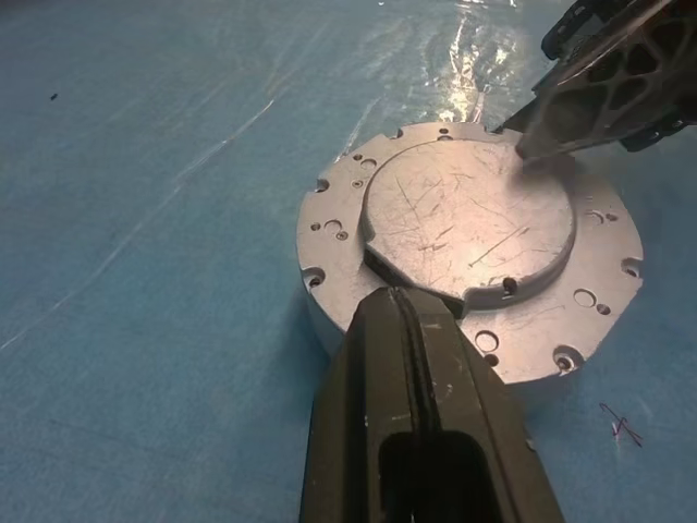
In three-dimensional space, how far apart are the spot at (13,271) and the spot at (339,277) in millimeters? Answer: Around 135 mm
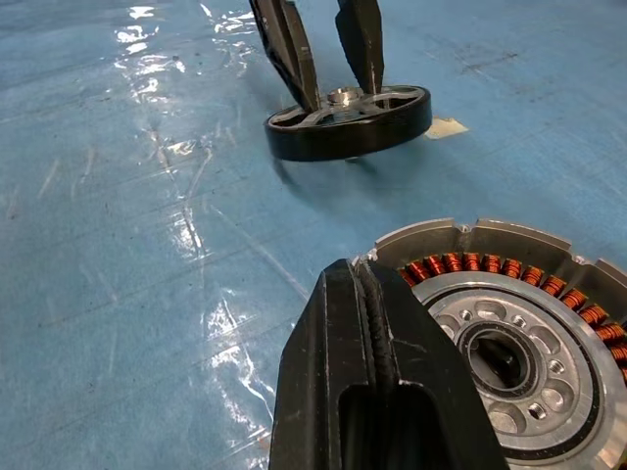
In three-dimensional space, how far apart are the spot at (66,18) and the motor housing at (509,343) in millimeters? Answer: Around 510 mm
